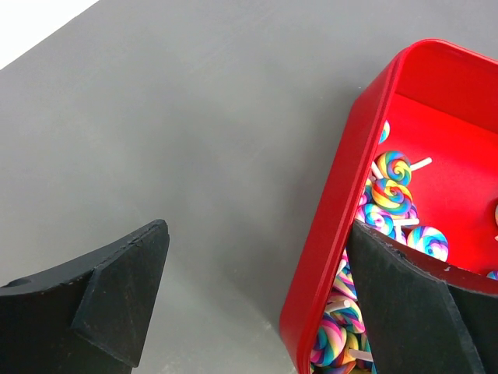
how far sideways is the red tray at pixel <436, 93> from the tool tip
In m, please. 0.117 meters right
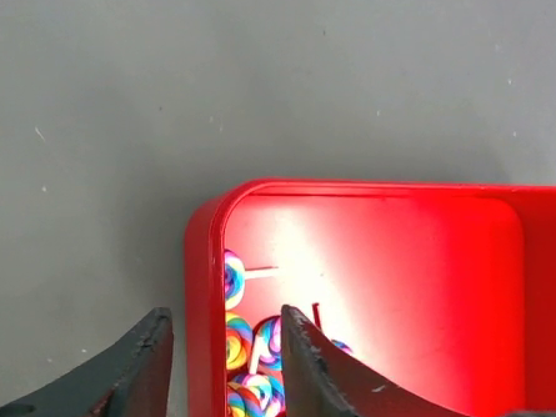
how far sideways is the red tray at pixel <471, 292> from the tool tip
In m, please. 0.128 meters right
